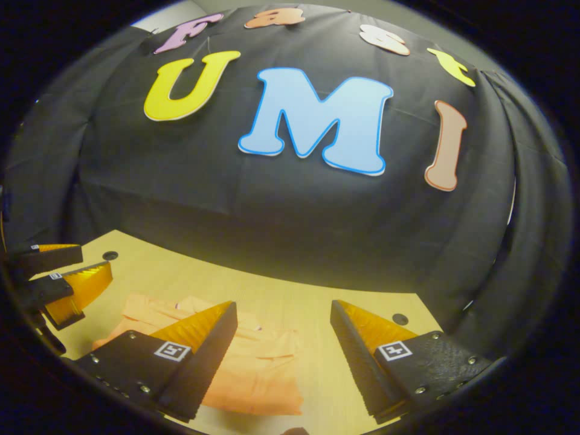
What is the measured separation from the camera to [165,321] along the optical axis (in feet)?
0.843

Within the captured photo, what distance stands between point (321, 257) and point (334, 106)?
0.438 meters

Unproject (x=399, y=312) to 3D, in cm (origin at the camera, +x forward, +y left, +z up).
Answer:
(41.5, -31.2, -30.1)

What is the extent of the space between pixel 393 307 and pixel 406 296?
10.6cm

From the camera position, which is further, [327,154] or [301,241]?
[301,241]

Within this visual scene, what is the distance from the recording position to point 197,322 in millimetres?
95

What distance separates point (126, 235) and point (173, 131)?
0.435 m

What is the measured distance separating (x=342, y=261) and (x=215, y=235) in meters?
0.345

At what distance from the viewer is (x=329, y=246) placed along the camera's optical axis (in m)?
0.477

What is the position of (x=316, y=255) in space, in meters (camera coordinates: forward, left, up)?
(0.486, -0.070, -0.112)

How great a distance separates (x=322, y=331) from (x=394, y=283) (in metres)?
0.309

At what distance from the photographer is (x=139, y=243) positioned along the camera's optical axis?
1.567 feet

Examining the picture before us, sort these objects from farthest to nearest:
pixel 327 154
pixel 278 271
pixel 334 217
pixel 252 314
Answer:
1. pixel 278 271
2. pixel 334 217
3. pixel 327 154
4. pixel 252 314

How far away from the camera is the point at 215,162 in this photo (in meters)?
0.429

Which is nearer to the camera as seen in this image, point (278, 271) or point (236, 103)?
point (236, 103)

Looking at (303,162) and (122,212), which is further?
(122,212)

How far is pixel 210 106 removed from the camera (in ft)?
1.293

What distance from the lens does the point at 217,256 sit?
50.1 cm

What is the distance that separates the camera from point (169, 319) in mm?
266

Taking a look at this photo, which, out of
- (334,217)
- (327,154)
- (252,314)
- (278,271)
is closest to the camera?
(252,314)

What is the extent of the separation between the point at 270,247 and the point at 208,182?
246 millimetres

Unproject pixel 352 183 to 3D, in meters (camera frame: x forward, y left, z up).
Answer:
(0.428, -0.147, 0.091)

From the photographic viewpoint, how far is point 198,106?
15.32 inches
